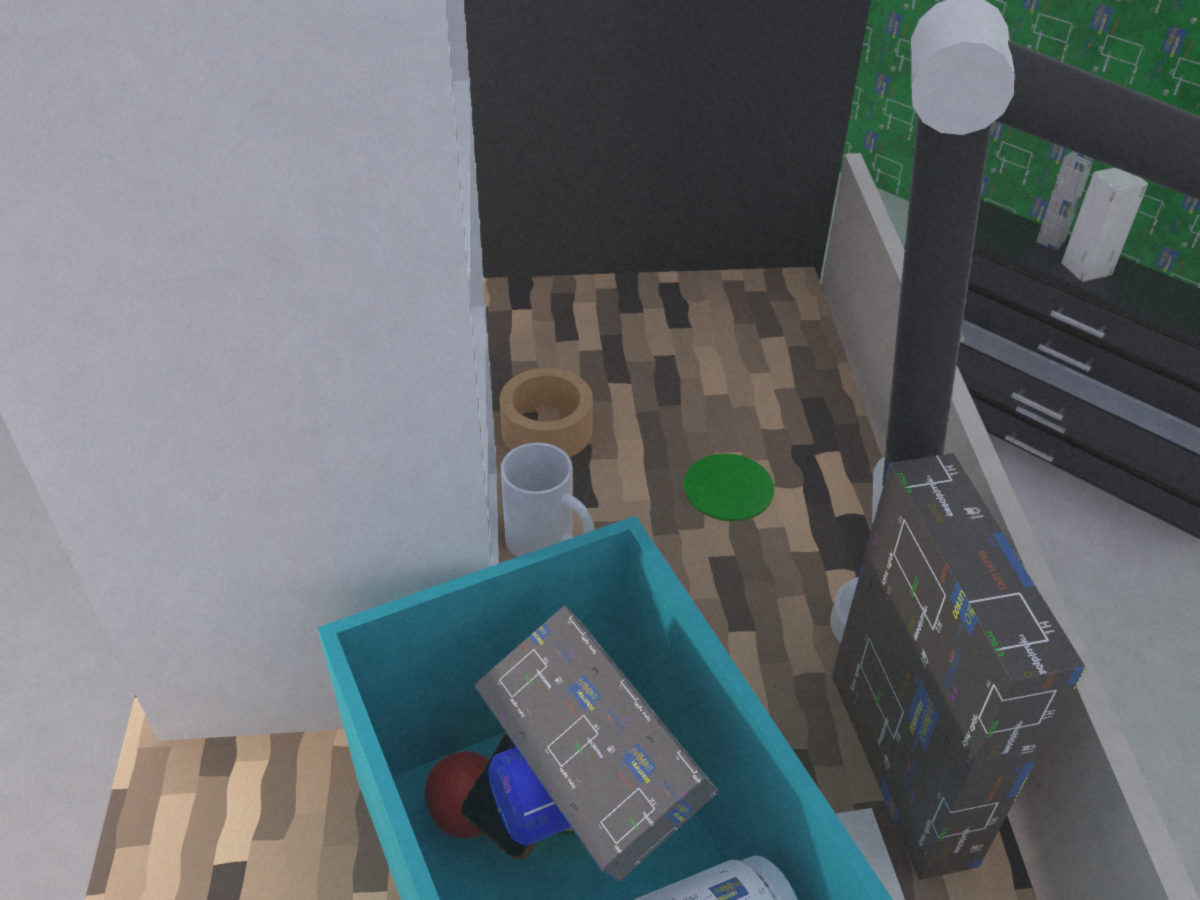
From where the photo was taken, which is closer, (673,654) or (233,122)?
(233,122)

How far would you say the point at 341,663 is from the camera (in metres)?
0.818

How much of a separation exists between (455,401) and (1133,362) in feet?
6.159

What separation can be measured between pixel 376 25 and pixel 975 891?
78.9 centimetres

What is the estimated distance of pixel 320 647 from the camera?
3.097 ft

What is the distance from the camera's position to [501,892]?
0.924 m

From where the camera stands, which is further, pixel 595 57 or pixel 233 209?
pixel 595 57

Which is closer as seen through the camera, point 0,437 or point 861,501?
point 861,501

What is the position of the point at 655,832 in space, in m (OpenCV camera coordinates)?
(0.037, 0.252, 0.760)

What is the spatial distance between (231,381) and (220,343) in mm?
31

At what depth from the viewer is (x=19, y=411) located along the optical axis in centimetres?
74.2

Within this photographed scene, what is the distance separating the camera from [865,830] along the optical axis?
962 millimetres

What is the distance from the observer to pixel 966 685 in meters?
0.803

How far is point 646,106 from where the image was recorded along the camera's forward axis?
1.358m

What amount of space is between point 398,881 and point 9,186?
0.554m

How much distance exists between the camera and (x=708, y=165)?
4.659 ft

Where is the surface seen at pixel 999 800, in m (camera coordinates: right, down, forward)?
(0.299, 0.262, 0.863)
